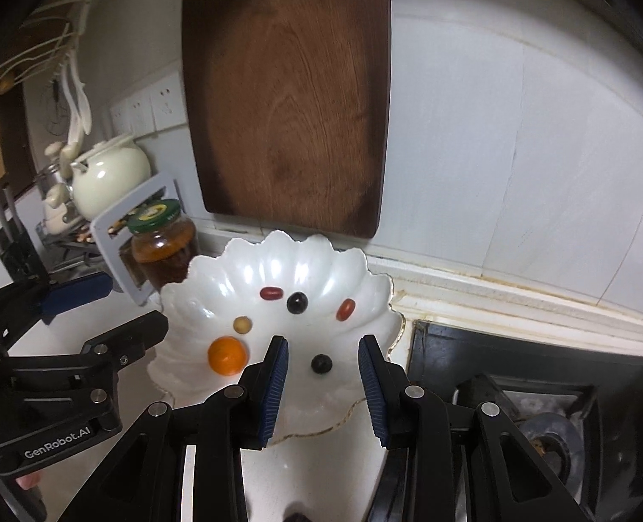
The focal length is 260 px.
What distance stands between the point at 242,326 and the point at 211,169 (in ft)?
0.726

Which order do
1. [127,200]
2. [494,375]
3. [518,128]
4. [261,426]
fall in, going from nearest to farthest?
[261,426], [518,128], [494,375], [127,200]

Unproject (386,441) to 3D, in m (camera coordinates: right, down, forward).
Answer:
(0.020, 0.055, 0.064)

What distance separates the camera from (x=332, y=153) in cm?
26.4

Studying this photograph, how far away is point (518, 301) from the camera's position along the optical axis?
0.297 m

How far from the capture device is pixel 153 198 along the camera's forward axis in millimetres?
364

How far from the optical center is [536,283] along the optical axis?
0.284 meters

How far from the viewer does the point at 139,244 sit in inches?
11.35

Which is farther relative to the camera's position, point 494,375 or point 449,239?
point 449,239

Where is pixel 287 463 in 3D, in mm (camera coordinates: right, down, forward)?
(-32, 192, 192)

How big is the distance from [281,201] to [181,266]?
0.530ft

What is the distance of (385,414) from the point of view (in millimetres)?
70

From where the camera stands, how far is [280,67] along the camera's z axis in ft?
0.725

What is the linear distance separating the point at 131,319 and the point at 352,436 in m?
0.374

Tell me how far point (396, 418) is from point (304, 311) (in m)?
0.274

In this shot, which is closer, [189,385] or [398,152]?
[189,385]

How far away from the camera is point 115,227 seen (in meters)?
0.291

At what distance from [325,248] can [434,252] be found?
150mm

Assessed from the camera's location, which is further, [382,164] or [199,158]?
[199,158]

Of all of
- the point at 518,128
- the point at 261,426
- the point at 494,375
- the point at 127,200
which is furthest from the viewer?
the point at 127,200

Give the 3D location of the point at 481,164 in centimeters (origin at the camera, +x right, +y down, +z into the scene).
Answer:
(17.7, -10.9, 23.6)

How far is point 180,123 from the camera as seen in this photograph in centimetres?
32.8

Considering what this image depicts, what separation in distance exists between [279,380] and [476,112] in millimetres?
292
